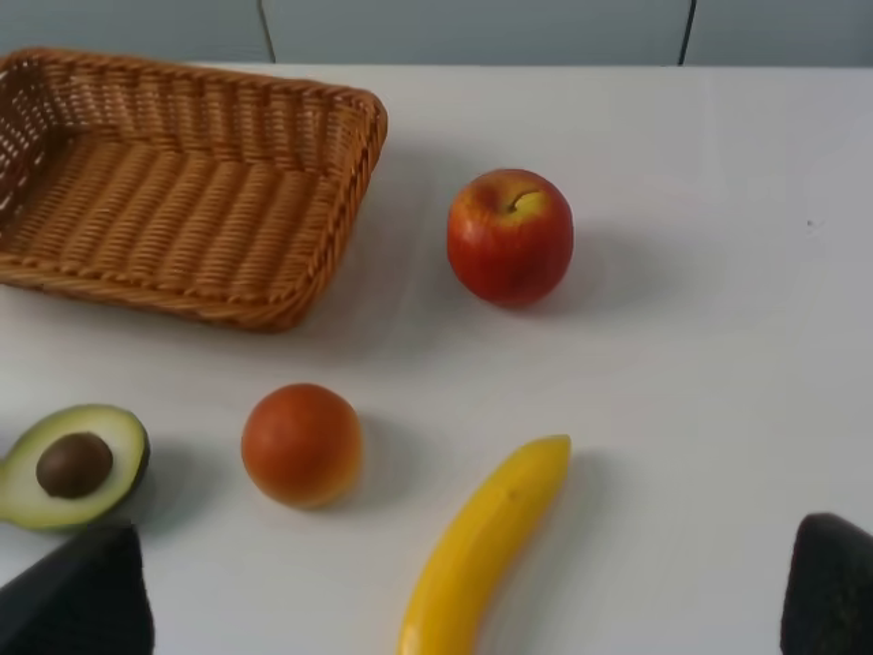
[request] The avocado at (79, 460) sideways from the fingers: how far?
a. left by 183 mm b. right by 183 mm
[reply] a
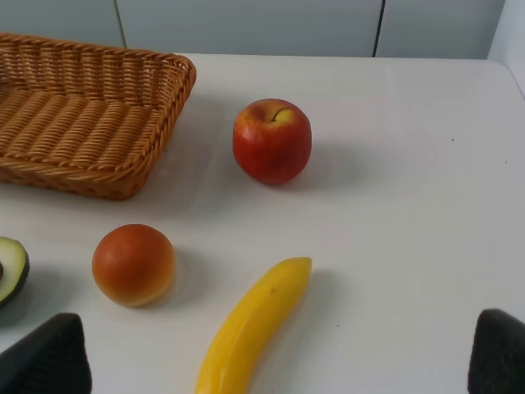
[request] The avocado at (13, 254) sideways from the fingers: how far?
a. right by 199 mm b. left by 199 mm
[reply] b
